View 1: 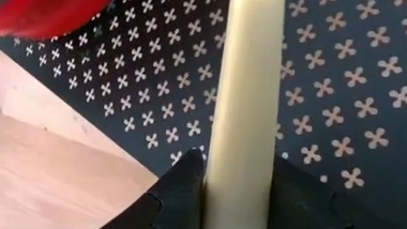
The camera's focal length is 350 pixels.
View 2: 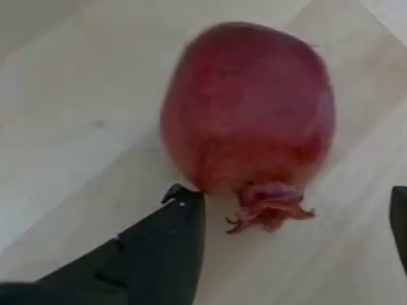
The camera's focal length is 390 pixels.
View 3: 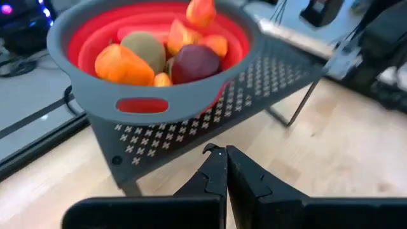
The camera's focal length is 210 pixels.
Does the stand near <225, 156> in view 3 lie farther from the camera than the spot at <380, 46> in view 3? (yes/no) no
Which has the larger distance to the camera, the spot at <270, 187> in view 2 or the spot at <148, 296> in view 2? the spot at <270, 187> in view 2
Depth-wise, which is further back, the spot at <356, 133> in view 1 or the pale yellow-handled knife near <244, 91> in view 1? the spot at <356, 133> in view 1
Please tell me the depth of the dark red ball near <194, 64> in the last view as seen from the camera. around 16.8cm
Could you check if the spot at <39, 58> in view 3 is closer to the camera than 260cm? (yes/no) yes
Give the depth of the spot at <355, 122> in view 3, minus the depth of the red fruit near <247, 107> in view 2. 33.1cm
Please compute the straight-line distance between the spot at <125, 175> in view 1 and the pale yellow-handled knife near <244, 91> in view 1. around 27.5cm
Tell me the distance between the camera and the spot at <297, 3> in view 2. around 13.8cm
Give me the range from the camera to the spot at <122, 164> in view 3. around 19.0cm
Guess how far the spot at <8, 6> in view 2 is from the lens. around 13.3cm
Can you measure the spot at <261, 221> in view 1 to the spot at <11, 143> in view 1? around 42.7cm
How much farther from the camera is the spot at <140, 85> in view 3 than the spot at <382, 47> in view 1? 3.3cm
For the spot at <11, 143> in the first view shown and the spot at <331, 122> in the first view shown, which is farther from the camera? the spot at <11, 143> in the first view shown
